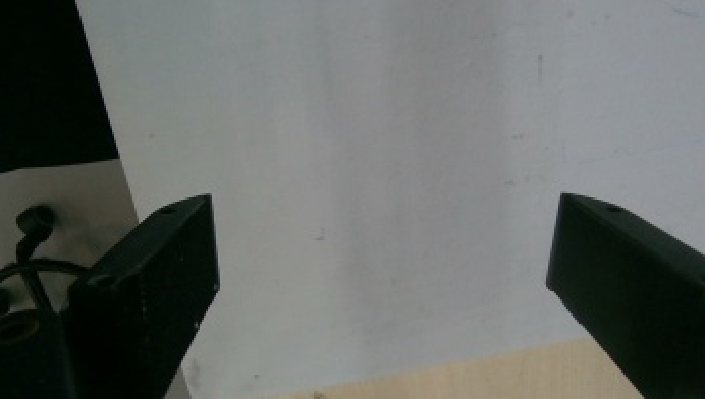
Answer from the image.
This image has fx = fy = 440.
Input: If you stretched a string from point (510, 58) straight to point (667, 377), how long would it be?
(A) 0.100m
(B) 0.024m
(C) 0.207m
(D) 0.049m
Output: (C)
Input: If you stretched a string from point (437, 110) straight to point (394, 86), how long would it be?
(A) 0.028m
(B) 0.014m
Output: (A)
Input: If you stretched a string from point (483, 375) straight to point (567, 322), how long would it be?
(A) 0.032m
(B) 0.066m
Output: (B)
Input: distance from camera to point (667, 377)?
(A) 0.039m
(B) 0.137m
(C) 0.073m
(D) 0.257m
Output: (C)
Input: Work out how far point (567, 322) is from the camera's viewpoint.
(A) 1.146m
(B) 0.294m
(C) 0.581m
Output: (B)
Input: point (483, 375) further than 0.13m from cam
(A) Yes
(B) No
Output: (A)
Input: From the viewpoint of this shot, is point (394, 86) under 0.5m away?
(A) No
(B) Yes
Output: (B)
